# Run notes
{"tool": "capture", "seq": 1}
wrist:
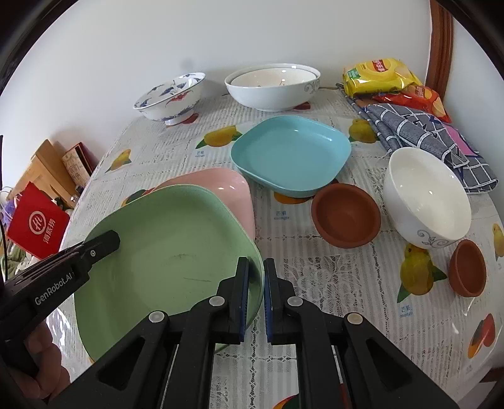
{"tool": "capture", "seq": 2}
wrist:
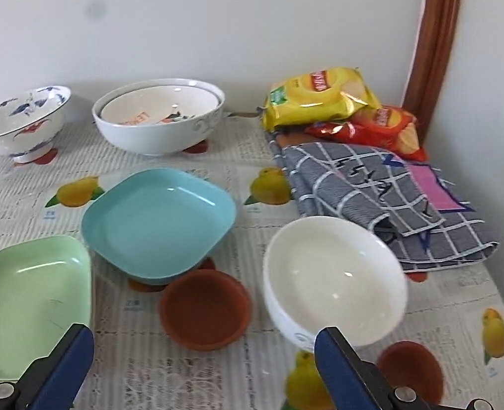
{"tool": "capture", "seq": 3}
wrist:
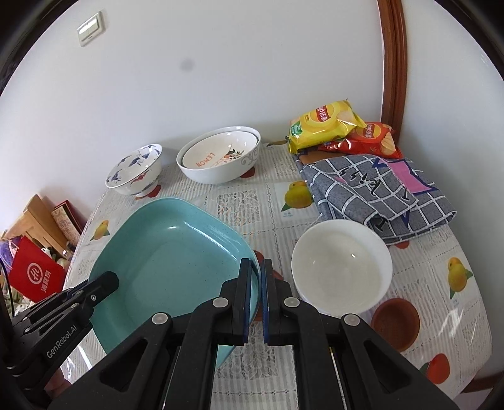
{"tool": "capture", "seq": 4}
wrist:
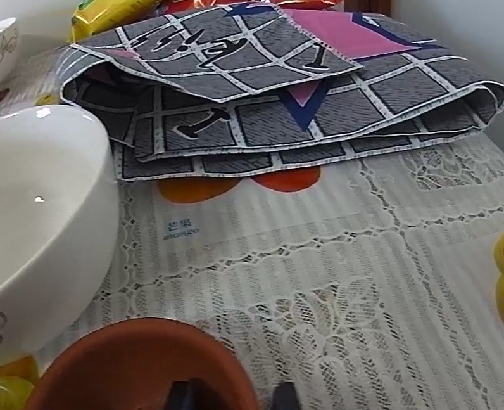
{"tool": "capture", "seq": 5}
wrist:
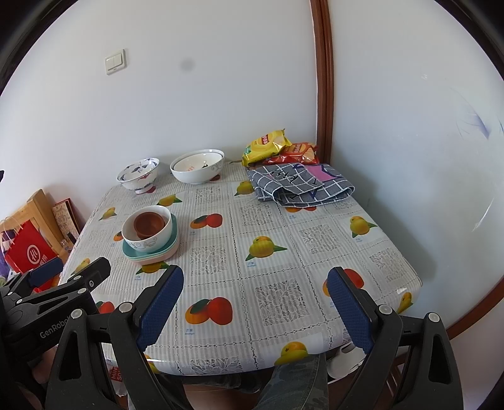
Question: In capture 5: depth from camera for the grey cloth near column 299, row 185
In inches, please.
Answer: Approx. 21 in

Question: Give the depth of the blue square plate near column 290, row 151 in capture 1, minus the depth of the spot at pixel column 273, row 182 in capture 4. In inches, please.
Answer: 3 in

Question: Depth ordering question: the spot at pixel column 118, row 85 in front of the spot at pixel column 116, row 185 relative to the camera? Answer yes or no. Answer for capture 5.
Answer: Yes

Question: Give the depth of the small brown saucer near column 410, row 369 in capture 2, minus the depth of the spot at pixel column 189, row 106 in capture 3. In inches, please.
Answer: -9 in

